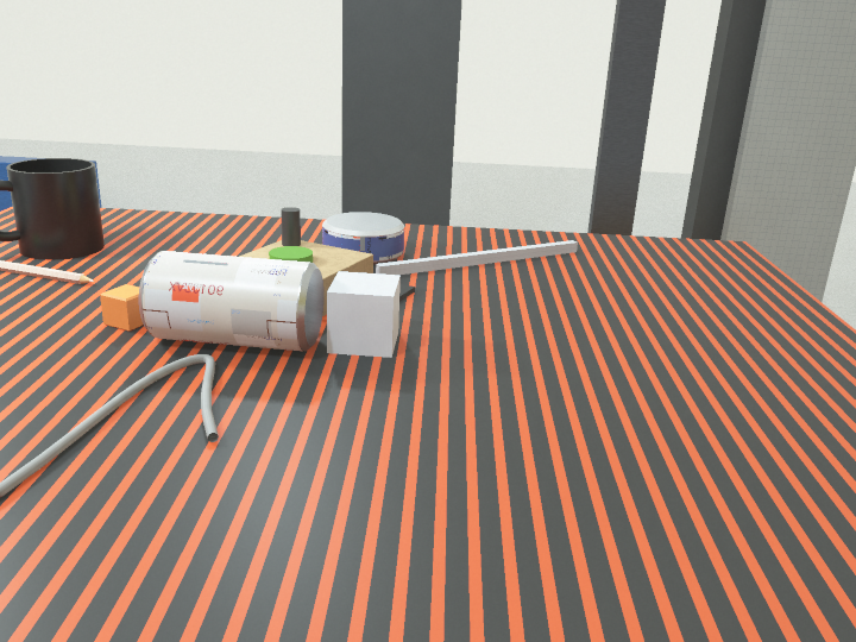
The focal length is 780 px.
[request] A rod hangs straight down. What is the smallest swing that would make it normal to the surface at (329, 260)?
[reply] 0°.
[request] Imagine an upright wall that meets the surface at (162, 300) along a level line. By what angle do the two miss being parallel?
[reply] 15°.
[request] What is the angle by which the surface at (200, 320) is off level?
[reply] 82°.
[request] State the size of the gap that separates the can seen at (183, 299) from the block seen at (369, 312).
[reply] 0.9 centimeters.
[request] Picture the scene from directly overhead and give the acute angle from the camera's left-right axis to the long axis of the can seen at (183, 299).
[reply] 6°.
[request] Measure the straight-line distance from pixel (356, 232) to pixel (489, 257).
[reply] 14.1 centimeters.
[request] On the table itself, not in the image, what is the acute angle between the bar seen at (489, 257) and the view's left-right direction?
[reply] 29°.
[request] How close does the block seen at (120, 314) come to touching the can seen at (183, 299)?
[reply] 1.5 centimeters.
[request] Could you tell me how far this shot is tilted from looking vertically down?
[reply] 68°.
